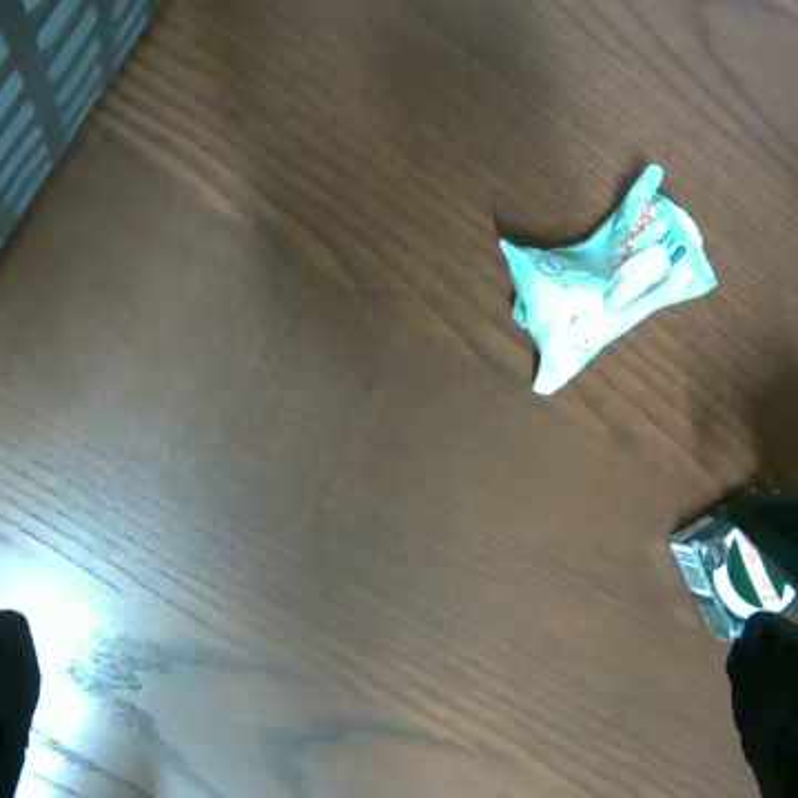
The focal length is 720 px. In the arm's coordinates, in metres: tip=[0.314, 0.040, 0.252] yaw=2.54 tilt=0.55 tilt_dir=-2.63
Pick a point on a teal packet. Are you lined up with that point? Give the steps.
Teal packet: pixel (590, 287)
Where the gripper would land: (232, 486)
Gap right in the picture ≈ 0.166 m
Gap up in the picture ≈ 0.099 m
Picture right, in the arm's axes = (cos(yaw), sin(yaw)) = (cos(2.54), sin(2.54)) = (-0.824, 0.566)
Picture up, in the arm's axes = (-sin(yaw), cos(yaw)) = (-0.566, -0.824)
Move = gap right × picture right + gap up × picture up = 0.166 × (-0.824, 0.566) + 0.099 × (-0.566, -0.824) = (-0.193, 0.012) m
New position = tip + move = (0.314, 0.040) + (-0.193, 0.012) = (0.121, 0.052) m
Distance to move = √((-0.193)² + 0.012²) = 0.193 m
Lined up (within 0.02 m)? 0.193 ≥ 0.02, so no
